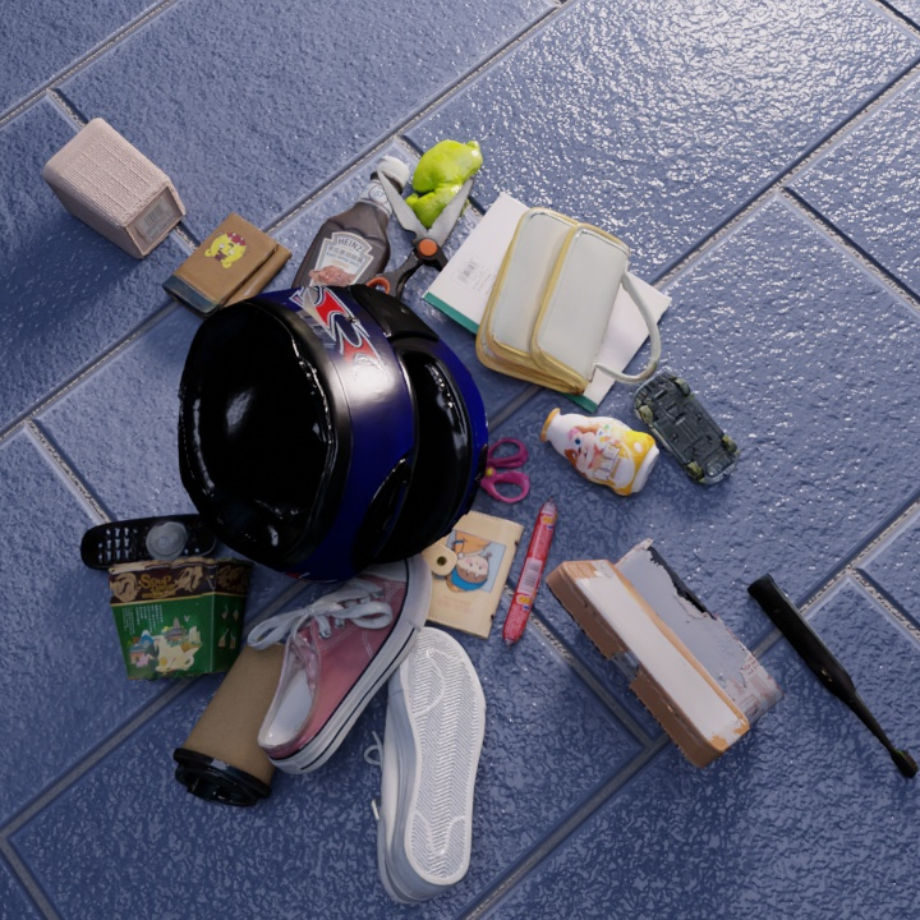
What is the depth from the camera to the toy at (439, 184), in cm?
125.2
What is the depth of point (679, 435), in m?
1.115
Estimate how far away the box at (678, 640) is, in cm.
95.0
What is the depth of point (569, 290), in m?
1.118
